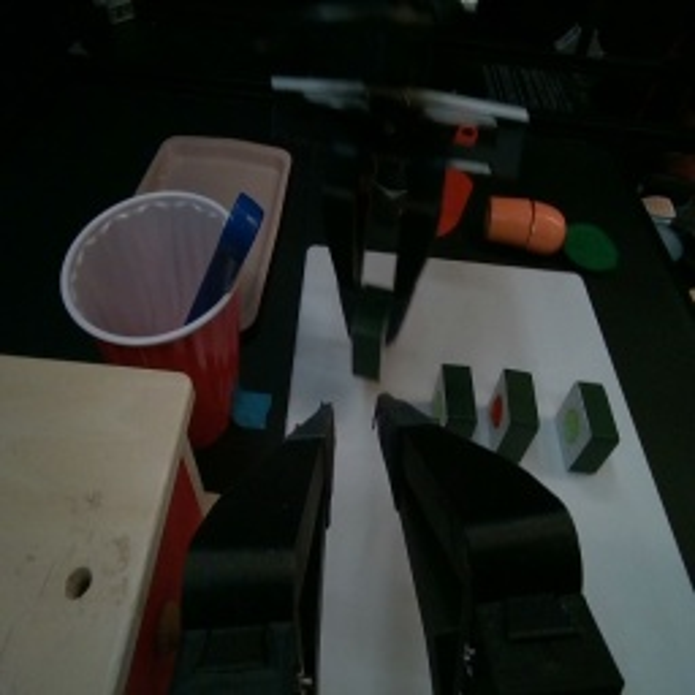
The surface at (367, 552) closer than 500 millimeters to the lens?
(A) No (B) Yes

B

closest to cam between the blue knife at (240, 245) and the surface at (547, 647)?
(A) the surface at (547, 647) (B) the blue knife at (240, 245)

A

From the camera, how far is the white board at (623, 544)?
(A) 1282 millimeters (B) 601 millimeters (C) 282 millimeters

C

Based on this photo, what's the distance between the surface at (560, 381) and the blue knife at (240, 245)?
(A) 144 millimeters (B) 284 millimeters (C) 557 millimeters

B

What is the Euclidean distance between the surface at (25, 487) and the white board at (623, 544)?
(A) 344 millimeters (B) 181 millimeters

A

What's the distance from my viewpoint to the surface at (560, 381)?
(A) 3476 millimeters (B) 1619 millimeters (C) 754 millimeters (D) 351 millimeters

D

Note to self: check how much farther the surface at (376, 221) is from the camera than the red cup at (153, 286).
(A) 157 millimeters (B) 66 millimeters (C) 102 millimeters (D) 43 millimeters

A

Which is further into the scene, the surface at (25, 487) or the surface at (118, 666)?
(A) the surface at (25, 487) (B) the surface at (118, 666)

A

